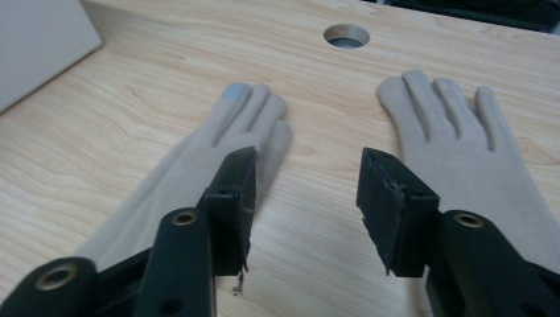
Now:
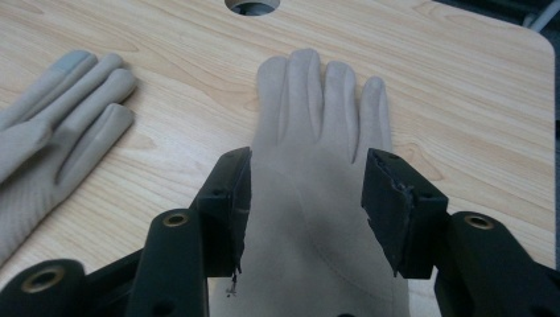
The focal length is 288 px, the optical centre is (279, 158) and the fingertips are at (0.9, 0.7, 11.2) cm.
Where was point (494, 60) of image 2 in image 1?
out of view
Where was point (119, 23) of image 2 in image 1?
[247, 61]
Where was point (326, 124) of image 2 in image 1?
[461, 124]
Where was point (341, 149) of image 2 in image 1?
[480, 142]
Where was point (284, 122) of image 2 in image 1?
[422, 125]
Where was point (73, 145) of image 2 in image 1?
[262, 153]
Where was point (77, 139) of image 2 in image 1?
[264, 147]
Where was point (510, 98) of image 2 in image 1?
out of view
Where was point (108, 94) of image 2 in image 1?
[275, 113]
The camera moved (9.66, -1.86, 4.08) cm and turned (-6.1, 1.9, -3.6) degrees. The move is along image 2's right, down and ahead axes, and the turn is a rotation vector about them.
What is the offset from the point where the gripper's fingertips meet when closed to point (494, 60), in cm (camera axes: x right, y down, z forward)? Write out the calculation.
Match in image 1: out of view, so can't triangulate
Depth by eye ≈ 22.7 cm
Right of the camera ≈ 17.1 cm
Down from the camera ≈ -7.8 cm
From the fingertips = (right, down, depth) − fingertips = (17.1, -7.8, 22.7) − (0.9, 0.7, 11.2) = (16.2, -8.5, 11.5) cm
If I closed now, would that point be between the fingertips? no
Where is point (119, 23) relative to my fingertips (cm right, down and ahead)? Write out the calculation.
Match in image 1: (247, 61)
Lens distortion: small
With the camera's turn undone = (247, 61) rotated by (6.1, -1.9, 3.6) degrees = (243, 23)
Parallax in x = 243 − 119 = 124 px
Pixels from centre = 243 − 279 = -36 px
Depth = (focal length × move right − pixels from centre × move ahead) ÷ parallax = (288 × 9.66 − (-36) × 4.08) ÷ 124 = (2782.08 − (-146.88)) ÷ 124 = 2928.96 ÷ 124 = 23.6 cm
Right of the camera ≈ -13.2 cm
Down from the camera ≈ -11.2 cm
From the fingertips = (right, down, depth) − fingertips = (-13.2, -11.2, 23.6) − (0.9, 0.7, 11.2) = (-14.1, -11.9, 12.4) cm
If I closed now, would that point be between the fingertips? no
